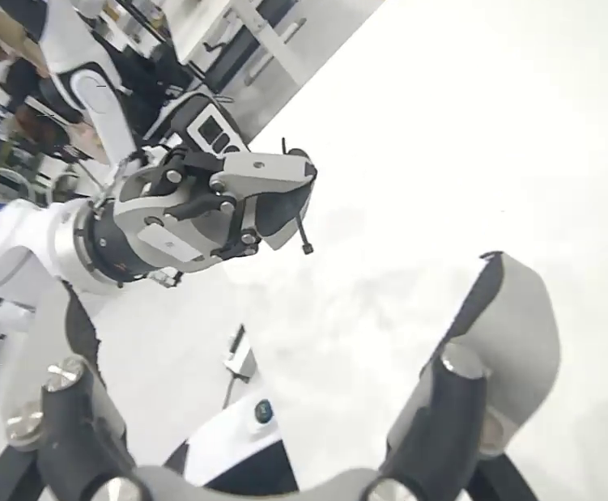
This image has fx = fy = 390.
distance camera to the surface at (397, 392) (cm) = 29.6
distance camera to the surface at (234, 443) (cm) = 73.3
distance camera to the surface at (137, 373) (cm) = 166.4
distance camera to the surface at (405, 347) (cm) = 30.8
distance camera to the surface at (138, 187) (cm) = 21.1
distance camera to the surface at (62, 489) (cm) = 6.0
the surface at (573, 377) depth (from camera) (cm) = 24.3
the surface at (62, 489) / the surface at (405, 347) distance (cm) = 28.1
